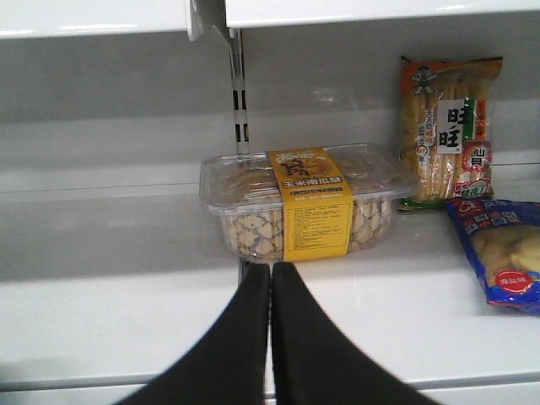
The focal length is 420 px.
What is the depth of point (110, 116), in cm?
61.0
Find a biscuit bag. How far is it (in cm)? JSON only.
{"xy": [445, 94], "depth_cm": 54.7}
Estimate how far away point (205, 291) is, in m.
0.45
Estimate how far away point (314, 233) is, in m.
0.45
